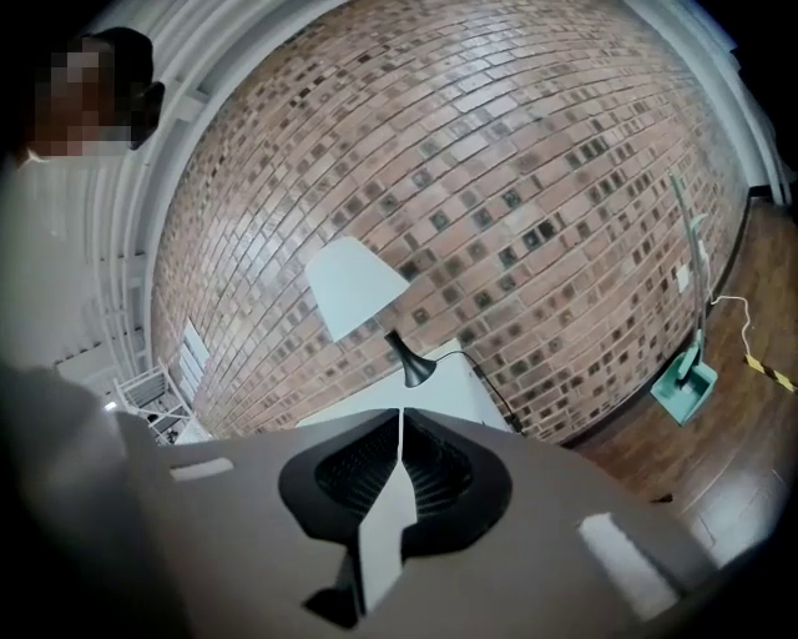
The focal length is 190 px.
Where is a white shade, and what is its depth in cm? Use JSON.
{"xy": [353, 285], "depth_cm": 34.2}
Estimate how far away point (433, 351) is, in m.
0.539
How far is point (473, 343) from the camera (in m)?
0.522
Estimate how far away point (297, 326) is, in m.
0.627
